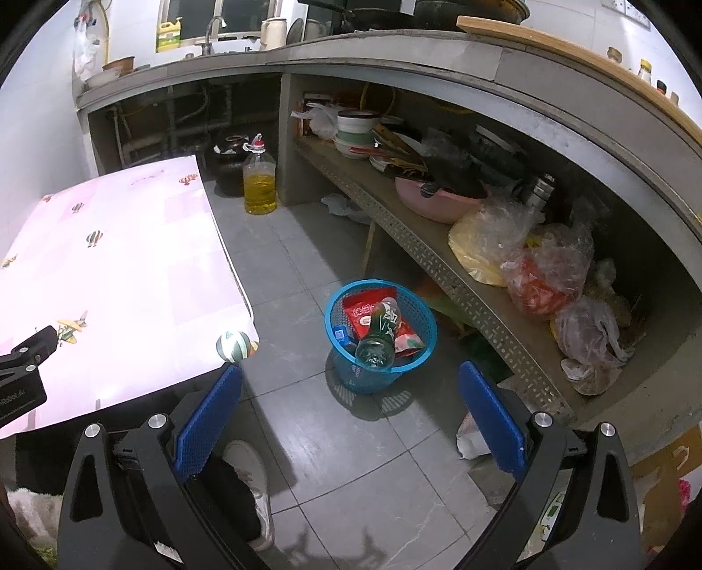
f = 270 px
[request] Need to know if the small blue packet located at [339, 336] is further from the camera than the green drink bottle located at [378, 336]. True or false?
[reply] true
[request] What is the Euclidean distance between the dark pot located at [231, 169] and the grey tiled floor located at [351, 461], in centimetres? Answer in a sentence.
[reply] Taking depth into account, the dark pot located at [231, 169] and the grey tiled floor located at [351, 461] are 130.0 cm apart.
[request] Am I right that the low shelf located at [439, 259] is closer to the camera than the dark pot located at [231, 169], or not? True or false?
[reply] true
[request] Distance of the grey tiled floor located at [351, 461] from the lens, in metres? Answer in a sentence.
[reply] The camera is separated from the grey tiled floor located at [351, 461] by 0.553 m.
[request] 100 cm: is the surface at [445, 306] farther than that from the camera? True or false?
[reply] false
